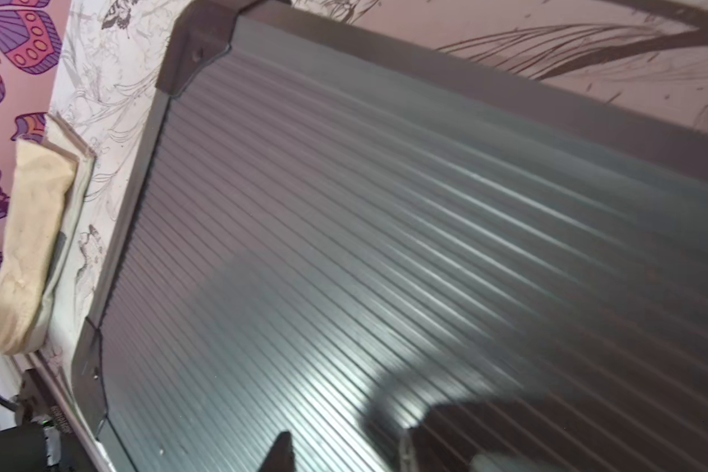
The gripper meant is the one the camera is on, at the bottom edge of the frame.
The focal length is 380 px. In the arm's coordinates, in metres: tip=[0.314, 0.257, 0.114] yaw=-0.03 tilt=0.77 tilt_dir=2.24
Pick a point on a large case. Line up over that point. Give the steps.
Large case: pixel (419, 243)
Where the gripper would land: (371, 439)
Gap right in the picture ~ 0.015 m
Gap up in the picture ~ 0.050 m
Picture right, in the arm's axes = (cos(yaw), sin(yaw)) = (cos(-0.03), sin(-0.03)) = (1.000, -0.030)
Picture up, in the arm's axes = (-sin(yaw), cos(yaw)) = (0.030, 1.000)
Move = gap right * picture right + gap up * picture up = 0.015 * (1.000, -0.030) + 0.050 * (0.030, 1.000) = (0.017, 0.050) m
Target = tip + move = (0.314, 0.257) + (0.017, 0.050) = (0.331, 0.307) m
Distance to move = sqrt(0.017**2 + 0.050**2) = 0.053 m
Lined up to begin with (within 0.02 m)? 0.053 >= 0.02, so no
